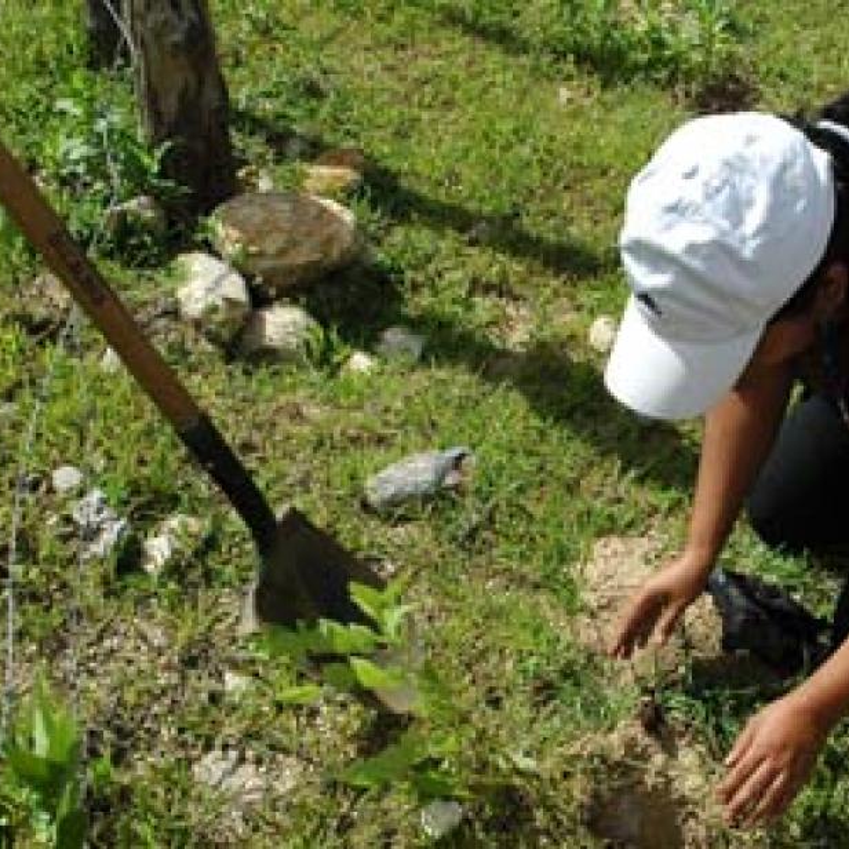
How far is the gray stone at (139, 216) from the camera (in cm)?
333.6
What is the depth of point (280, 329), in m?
3.186
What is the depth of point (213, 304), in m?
3.154
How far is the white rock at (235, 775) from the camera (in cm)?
242.4
